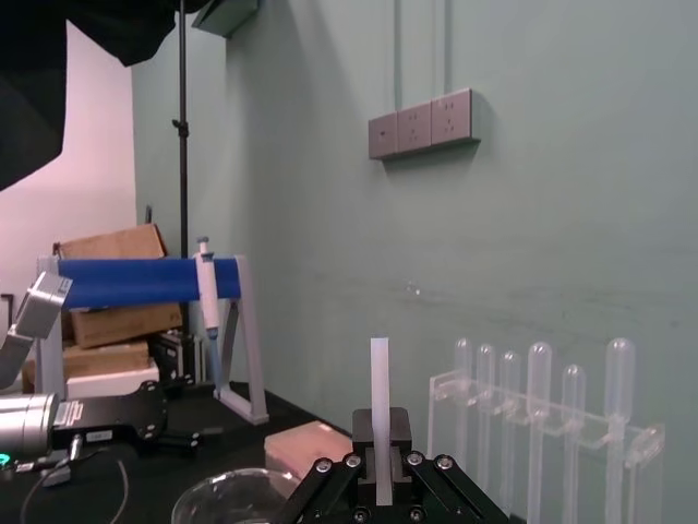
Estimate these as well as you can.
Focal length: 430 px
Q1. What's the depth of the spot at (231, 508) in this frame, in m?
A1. 0.32 meters.

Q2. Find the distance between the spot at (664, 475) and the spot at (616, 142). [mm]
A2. 461 millimeters.

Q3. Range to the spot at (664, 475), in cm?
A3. 57 centimeters.

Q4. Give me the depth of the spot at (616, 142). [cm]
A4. 61 centimeters.

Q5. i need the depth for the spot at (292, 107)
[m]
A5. 1.22 meters.

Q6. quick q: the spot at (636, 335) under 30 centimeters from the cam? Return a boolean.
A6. False

